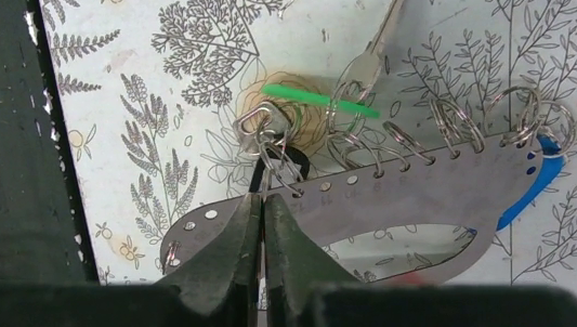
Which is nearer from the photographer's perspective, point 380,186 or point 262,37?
point 380,186

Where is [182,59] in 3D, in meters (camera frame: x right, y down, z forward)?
(-0.047, -0.046, 0.203)

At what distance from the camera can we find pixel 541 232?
0.686 ft

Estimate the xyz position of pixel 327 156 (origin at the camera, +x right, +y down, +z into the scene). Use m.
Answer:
(0.017, -0.003, 0.208)

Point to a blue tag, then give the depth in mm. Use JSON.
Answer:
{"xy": [536, 187], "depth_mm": 195}

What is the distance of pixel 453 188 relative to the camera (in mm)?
179

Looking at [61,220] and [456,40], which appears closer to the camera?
[456,40]

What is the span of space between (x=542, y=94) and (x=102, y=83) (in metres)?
0.189

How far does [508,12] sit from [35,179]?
230 millimetres

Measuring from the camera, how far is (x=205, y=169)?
8.66 inches

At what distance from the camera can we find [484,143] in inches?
6.88

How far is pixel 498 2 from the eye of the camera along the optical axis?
18.0cm

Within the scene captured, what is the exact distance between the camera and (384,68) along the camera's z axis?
19.4 centimetres

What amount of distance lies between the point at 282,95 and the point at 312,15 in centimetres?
3.5

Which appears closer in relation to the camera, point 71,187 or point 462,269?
point 462,269

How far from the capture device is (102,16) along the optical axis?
7.92 inches

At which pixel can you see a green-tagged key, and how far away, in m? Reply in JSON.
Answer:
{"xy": [365, 70], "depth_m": 0.194}

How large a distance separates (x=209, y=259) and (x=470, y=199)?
125 mm

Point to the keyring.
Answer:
(419, 195)

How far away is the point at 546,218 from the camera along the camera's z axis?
207 mm
